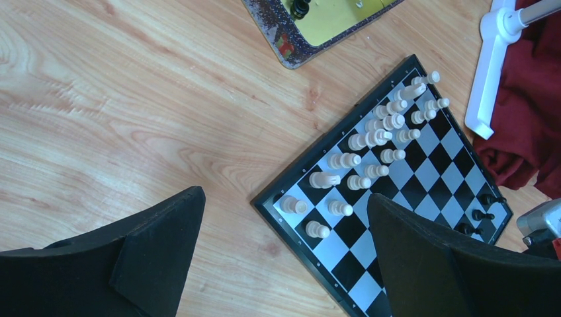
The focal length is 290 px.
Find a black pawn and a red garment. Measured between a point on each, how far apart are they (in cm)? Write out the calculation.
Black pawn: pixel (477, 231), depth ≈ 37.3 cm
Red garment: pixel (518, 152), depth ≈ 36.7 cm
Offset in the image plane ≈ 11.6 cm
Depth offset = 37.3 − 36.7 = 0.6 cm
Total distance = √(offset in the image plane² + depth offset²) = √(11.6² + 0.6²) = 11.6 cm
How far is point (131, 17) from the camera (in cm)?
25.5
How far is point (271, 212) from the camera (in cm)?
27.6
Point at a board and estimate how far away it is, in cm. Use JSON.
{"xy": [437, 181], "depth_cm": 36.0}
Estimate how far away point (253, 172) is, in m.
0.289
